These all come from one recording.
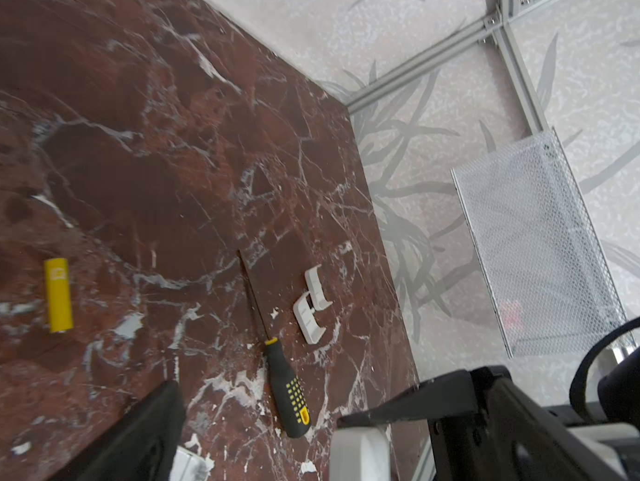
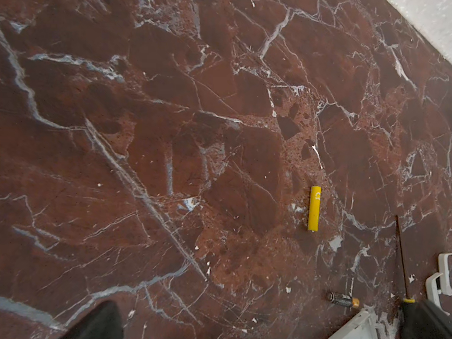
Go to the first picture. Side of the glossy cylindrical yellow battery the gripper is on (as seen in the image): right
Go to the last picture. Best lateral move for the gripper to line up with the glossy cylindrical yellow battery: right.
